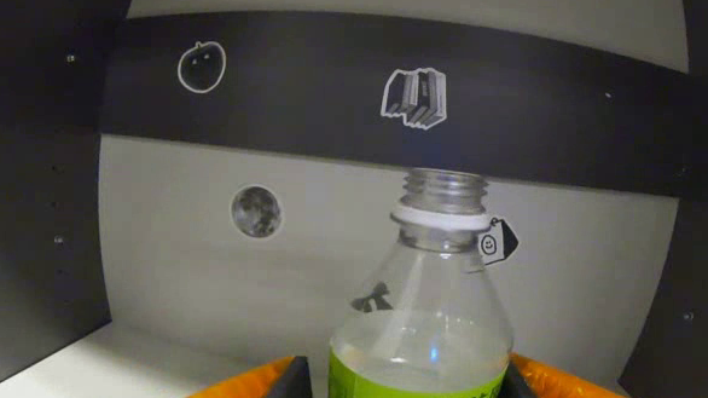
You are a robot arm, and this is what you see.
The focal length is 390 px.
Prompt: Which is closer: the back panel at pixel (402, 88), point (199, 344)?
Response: back panel at pixel (402, 88)

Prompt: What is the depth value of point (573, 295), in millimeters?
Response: 230

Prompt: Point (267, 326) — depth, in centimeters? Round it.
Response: 26

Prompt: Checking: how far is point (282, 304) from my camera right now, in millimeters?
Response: 258

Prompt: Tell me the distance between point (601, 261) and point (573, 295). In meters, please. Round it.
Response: 0.03

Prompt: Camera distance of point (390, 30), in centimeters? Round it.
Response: 23

